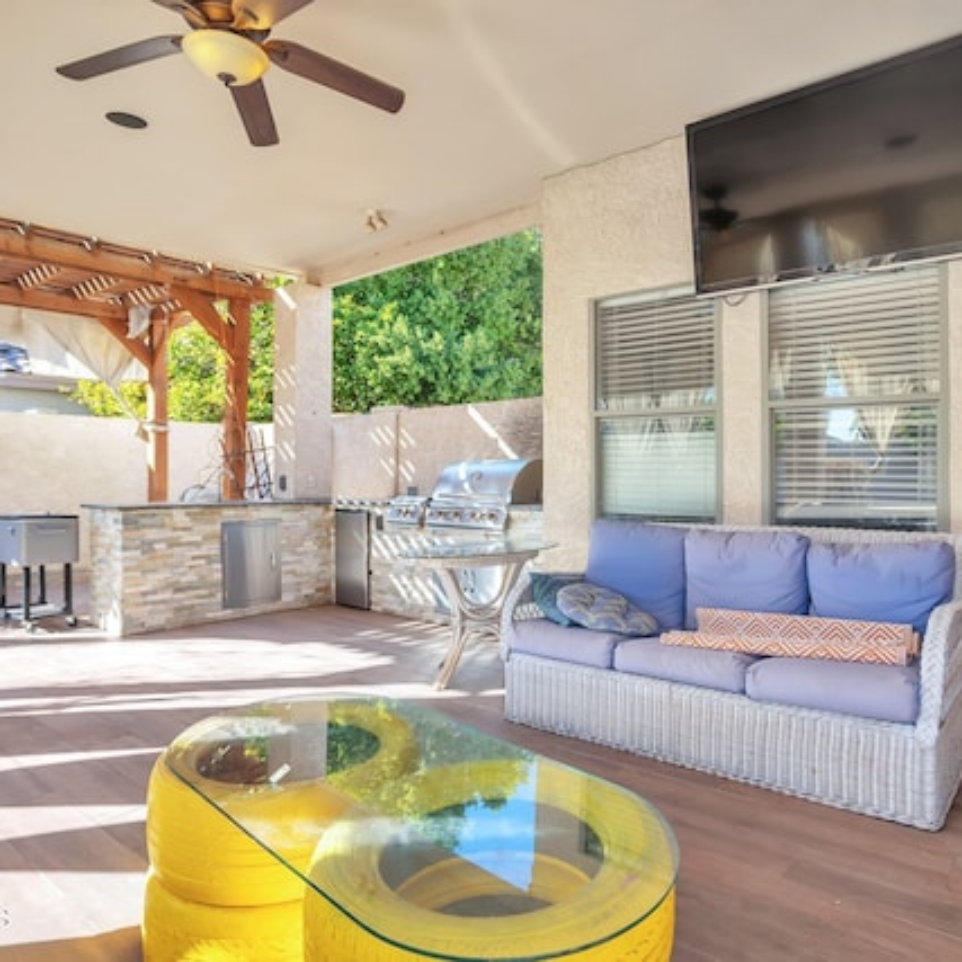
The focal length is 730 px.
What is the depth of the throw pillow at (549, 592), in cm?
351.9
